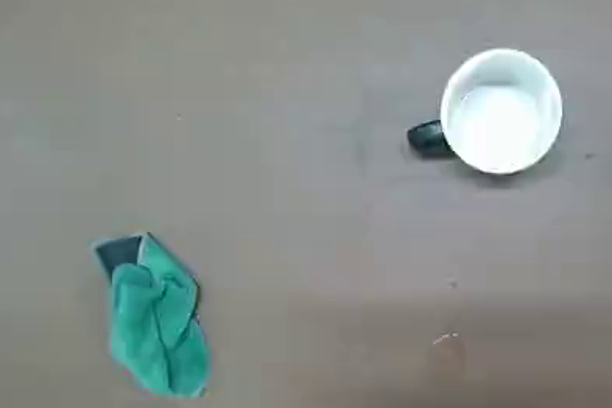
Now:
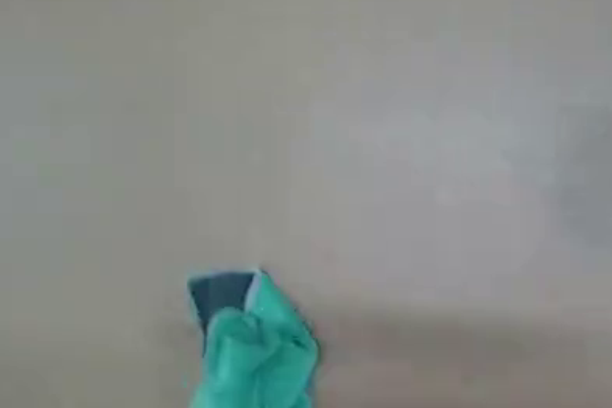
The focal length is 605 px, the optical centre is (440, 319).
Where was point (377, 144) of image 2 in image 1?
[216, 129]
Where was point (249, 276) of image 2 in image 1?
[139, 238]
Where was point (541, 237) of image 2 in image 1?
[346, 184]
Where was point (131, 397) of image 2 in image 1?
[67, 340]
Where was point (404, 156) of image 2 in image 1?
[237, 136]
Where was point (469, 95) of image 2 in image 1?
[277, 85]
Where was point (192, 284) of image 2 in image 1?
[98, 249]
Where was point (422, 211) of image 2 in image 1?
[257, 175]
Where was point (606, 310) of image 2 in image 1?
[402, 233]
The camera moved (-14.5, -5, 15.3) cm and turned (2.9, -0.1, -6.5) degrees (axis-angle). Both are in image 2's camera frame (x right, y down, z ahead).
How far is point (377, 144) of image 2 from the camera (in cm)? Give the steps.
In image 1: (216, 129)
Lens distortion: small
With the camera's turn undone = (216, 129) rotated by (-2.9, 0.1, 6.5) degrees = (241, 139)
Disparity in x = 241 − 377 = -136 px
Pixels from centre = 241 − 440 = -199 px
Depth = (focal length × move right − pixels from centre × move ahead) / disparity = (605 × (-14.5) − (-199) × 15.3) / (-136) = (-8772.5 − (-3044.7)) / (-136) = -5727.8 / (-136) = 42.1 cm
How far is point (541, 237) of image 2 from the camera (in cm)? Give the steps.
In image 1: (346, 184)
Lens distortion: small
With the camera's turn undone = (346, 184) rotated by (-2.9, 0.1, 6.5) degrees = (362, 206)
Disparity in x = 362 − 541 = -179 px
Pixels from centre = 362 − 440 = -78 px
Depth = (focal length × move right − pixels from centre × move ahead) / disparity = (605 × (-14.5) − (-78) × 15.3) / (-179) = (-8772.5 − (-1193.4)) / (-179) = -7579.1 / (-179) = 42.3 cm
